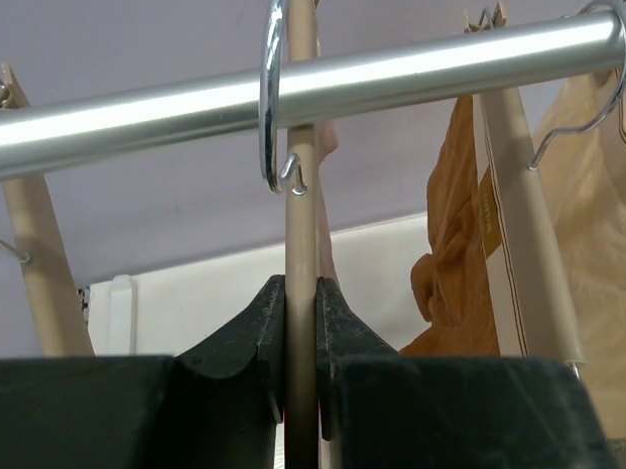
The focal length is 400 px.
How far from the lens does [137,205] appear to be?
47.3 centimetres

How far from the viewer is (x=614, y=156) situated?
0.270 metres

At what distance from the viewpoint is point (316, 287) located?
0.418 ft

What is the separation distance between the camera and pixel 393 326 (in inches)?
21.25

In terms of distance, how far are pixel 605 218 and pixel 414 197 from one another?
1.029 ft

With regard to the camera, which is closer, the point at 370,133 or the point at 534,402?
the point at 534,402

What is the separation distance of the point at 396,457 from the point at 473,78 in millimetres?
125

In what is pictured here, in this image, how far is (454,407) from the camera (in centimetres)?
3.1

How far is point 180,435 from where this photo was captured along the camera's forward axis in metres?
0.038

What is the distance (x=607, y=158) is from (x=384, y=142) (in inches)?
9.47

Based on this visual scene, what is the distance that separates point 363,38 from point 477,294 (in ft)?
0.772

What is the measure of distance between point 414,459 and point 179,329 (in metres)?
0.565

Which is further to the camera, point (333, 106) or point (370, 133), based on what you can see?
point (370, 133)

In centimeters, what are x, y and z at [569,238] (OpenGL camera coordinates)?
(21.0, -0.3, -31.7)

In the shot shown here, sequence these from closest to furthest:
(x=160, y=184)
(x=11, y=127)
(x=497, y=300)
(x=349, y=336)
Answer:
(x=349, y=336)
(x=11, y=127)
(x=497, y=300)
(x=160, y=184)

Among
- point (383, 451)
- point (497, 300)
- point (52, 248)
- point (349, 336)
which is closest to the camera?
point (383, 451)

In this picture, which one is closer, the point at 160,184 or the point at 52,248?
the point at 52,248

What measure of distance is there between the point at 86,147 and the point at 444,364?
0.394ft

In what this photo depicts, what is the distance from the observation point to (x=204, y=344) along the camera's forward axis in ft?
0.279

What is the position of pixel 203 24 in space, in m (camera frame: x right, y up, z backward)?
(-0.084, 0.160, -0.302)

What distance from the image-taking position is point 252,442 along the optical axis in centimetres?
6.4

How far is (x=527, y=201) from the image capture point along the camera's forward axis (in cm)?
18.5

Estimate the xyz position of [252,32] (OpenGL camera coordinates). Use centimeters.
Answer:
(-4.8, 16.2, -31.7)
